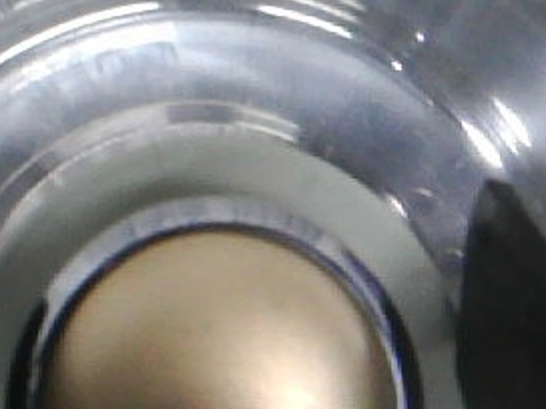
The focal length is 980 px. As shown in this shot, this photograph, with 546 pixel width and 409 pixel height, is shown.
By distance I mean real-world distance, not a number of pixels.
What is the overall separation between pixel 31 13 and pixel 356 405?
0.410 ft

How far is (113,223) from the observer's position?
116mm

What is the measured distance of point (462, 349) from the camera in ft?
0.386

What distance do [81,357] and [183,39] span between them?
4.38 inches

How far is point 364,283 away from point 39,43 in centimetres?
11.7

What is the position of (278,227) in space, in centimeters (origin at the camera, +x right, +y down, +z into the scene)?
(0.1, 0.3, 11.5)

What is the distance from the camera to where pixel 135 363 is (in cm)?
10.9

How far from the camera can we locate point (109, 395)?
0.355 ft

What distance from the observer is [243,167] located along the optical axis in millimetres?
125

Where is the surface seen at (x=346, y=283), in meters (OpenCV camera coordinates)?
(0.008, 0.009, 0.114)

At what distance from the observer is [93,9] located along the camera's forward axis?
20.5 centimetres

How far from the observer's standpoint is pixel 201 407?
108 mm

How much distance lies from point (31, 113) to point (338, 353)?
116 mm

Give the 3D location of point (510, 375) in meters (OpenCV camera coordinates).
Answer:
(0.024, 0.017, 0.106)

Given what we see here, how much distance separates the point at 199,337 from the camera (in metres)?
0.110

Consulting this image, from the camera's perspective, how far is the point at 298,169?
0.411ft
